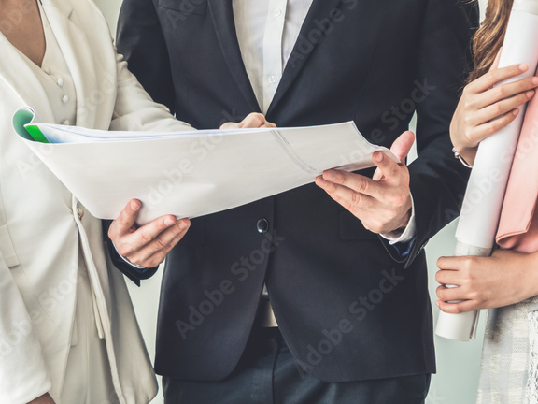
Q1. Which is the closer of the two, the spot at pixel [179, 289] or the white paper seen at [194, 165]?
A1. The white paper seen at [194, 165]

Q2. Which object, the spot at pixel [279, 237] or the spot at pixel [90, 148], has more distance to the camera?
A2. The spot at pixel [279, 237]

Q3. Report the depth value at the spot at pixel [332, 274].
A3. 166 centimeters

